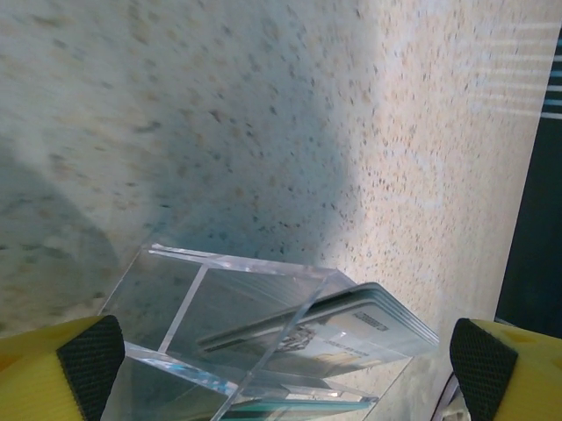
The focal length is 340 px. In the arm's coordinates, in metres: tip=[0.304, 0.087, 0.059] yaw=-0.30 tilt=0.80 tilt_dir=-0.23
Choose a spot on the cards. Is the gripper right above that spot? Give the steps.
Cards: pixel (351, 324)
Where the gripper would land: (211, 281)
Offset right in the image ~ 0.013 m
Offset up in the image ~ 0.003 m
Image right, in the arm's axes = (cos(yaw), sin(yaw)) = (cos(-0.30), sin(-0.30)) = (0.955, -0.296)
Image up, in the arm's axes = (-sin(yaw), cos(yaw)) = (0.296, 0.955)
Move = offset right * image right + offset up * image up = 0.013 * (0.955, -0.296) + 0.003 * (0.296, 0.955) = (0.013, -0.001) m
New position = tip + move = (0.304, 0.087) + (0.013, -0.001) = (0.317, 0.086) m
Distance to move = sqrt(0.013**2 + (-0.001)**2) = 0.013 m
Lined up (within 0.02 m)? 0.013 < 0.02, so yes
